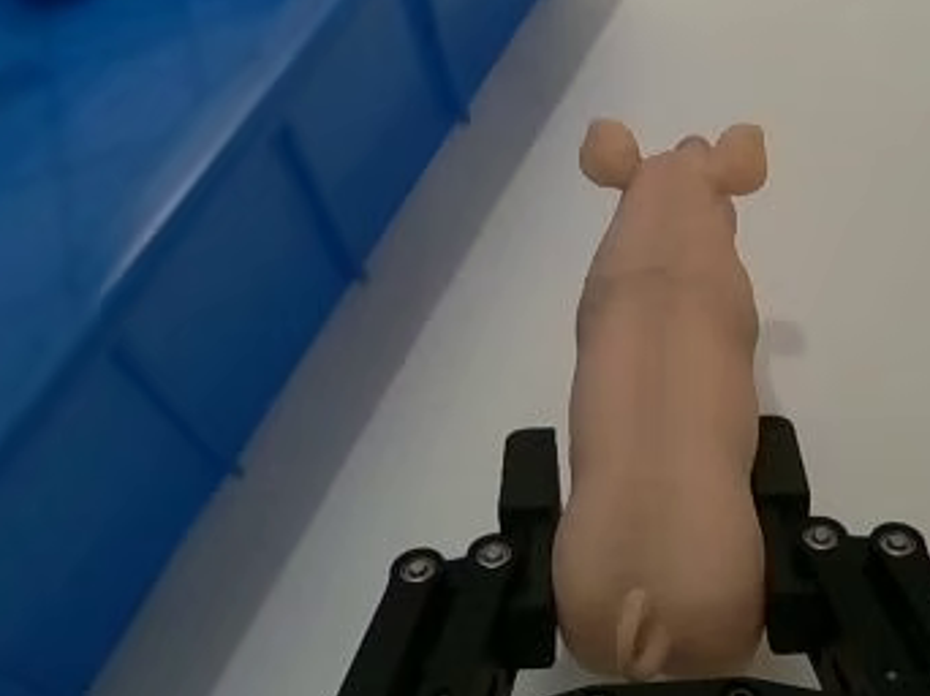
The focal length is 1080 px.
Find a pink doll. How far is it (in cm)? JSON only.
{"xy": [662, 327], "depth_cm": 16.1}
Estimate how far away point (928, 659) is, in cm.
12.9
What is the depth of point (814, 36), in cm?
26.9
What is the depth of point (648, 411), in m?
0.153
